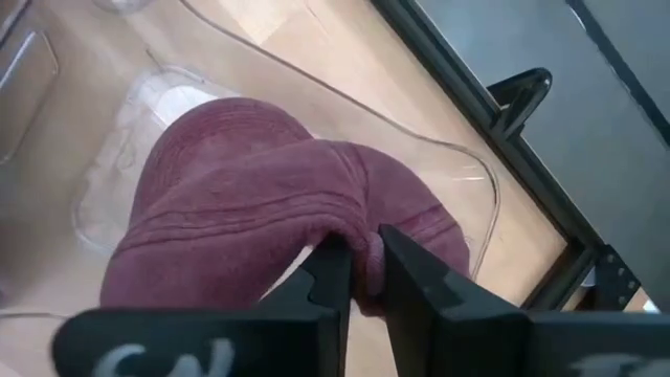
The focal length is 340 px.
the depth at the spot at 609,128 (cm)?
150 cm.
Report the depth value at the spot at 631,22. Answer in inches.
60 in.
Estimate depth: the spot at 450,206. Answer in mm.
313 mm.
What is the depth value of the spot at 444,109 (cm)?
31 cm.
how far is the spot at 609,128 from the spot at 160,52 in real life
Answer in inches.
73 in.
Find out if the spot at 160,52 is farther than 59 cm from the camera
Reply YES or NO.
NO.
